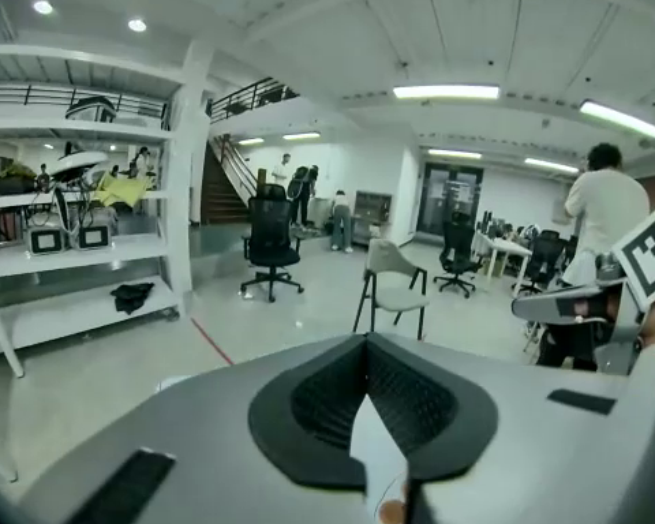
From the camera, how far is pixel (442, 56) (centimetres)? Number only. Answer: 133.1
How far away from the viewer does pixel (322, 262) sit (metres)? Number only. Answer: 3.406
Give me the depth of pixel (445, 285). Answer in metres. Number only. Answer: 2.571
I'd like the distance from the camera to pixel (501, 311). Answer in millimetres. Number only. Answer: 2009
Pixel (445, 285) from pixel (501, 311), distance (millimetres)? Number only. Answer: 823
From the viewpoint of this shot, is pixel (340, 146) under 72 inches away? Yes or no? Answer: No
